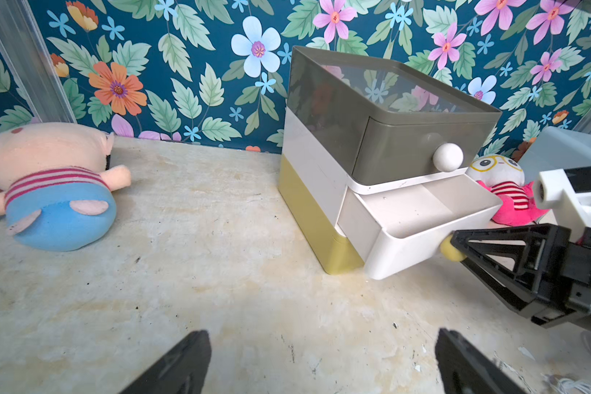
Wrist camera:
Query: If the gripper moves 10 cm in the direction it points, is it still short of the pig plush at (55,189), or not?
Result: yep
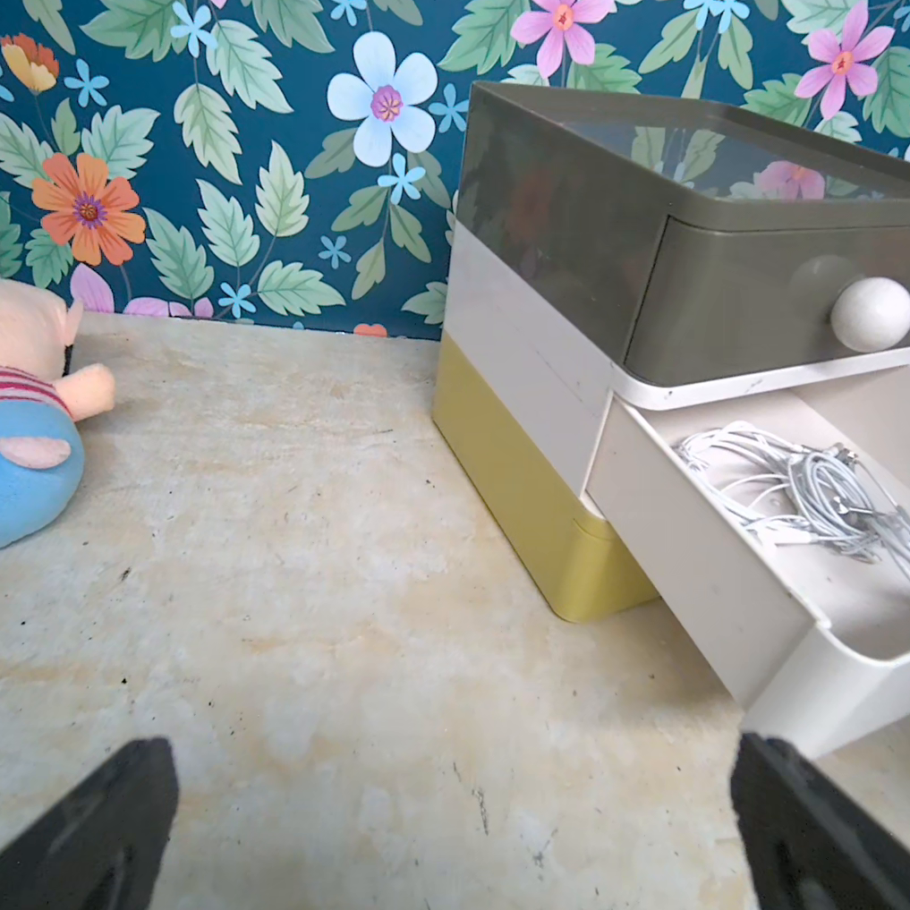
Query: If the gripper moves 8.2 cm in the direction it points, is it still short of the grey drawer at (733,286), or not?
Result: yep
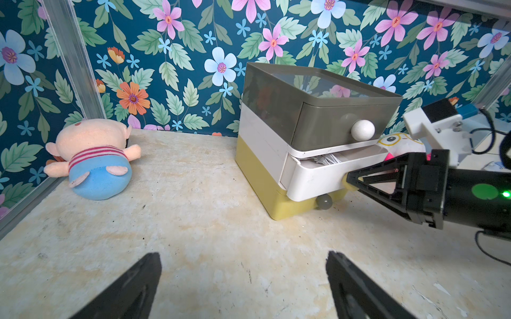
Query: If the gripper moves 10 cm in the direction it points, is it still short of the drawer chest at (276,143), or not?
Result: yep
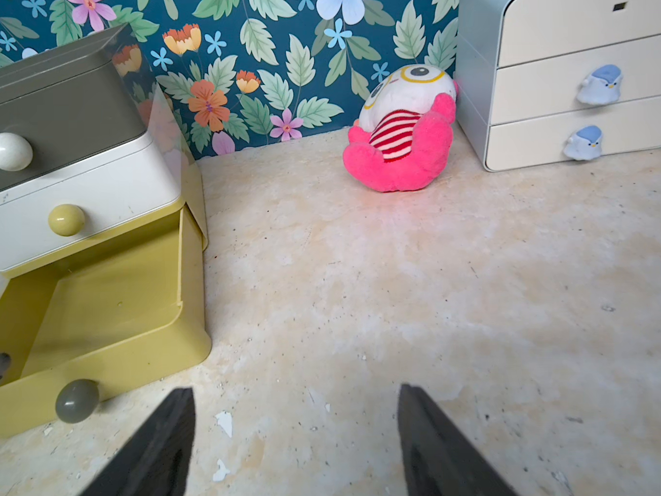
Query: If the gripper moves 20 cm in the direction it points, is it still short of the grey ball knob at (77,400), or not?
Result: nope
